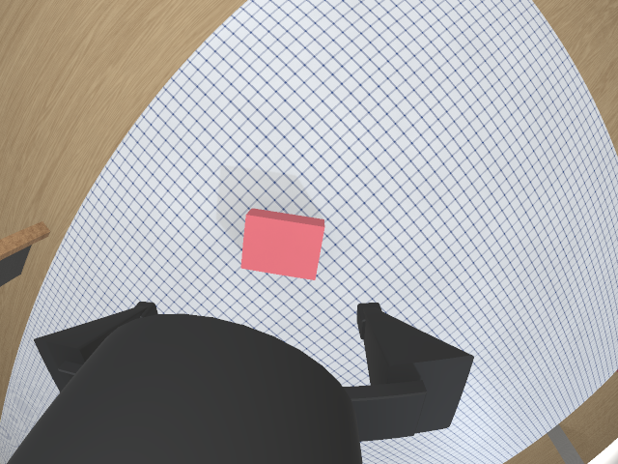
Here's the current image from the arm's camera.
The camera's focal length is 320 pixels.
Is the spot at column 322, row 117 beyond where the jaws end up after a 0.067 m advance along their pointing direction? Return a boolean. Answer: true
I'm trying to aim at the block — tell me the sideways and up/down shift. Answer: Go 0.006 m to the right and 0.001 m up.
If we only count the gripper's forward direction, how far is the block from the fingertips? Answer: 0.092 m in the pointing direction.
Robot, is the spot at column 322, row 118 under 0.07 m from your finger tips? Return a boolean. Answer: false
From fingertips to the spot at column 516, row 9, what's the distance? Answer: Approximately 0.311 m.
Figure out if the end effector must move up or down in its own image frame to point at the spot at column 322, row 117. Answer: Looks like up.
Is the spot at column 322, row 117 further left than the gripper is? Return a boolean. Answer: false
